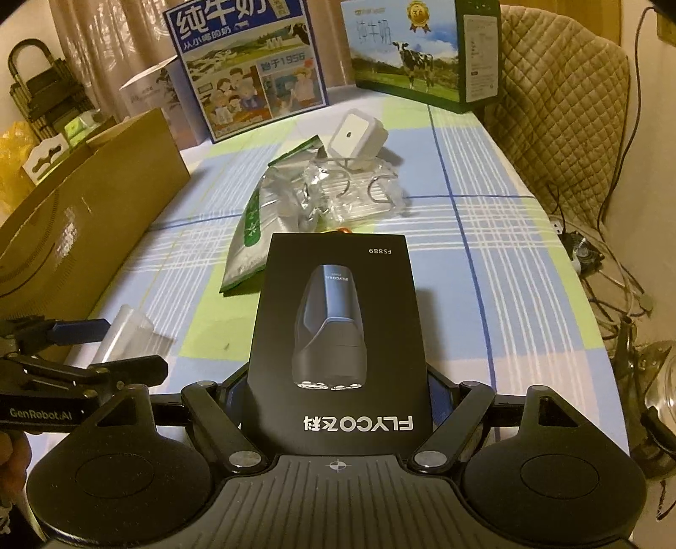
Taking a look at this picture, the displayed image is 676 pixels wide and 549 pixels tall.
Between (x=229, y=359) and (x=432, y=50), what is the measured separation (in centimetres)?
49.0

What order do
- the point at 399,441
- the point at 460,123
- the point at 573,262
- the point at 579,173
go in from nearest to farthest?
the point at 399,441, the point at 460,123, the point at 573,262, the point at 579,173

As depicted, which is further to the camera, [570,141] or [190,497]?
[570,141]

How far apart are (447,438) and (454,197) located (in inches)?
10.41

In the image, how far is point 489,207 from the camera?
26.5 cm

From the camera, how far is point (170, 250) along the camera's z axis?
0.314m

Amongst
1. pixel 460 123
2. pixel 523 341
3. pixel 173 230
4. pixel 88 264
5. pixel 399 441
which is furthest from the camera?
pixel 460 123

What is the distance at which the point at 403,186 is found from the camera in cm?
30.6

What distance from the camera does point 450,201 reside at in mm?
279

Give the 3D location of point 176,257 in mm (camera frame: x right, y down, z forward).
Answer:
(-173, -36, 303)

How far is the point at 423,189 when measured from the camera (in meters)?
0.296

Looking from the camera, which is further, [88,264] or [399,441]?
[88,264]

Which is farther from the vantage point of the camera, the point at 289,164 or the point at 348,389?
the point at 289,164

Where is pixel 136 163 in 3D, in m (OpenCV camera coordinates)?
(-0.255, -0.162, 0.314)

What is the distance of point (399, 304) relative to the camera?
0.136 m

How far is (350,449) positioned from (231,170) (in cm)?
41.0

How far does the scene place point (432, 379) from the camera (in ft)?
0.374

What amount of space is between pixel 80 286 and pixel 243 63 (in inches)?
16.35

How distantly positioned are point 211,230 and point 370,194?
0.175 m

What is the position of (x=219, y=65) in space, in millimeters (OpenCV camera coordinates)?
(-195, -370, 389)

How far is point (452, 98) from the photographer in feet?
1.302

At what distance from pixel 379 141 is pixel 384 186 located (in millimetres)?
75

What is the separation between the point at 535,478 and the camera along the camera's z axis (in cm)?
4.5
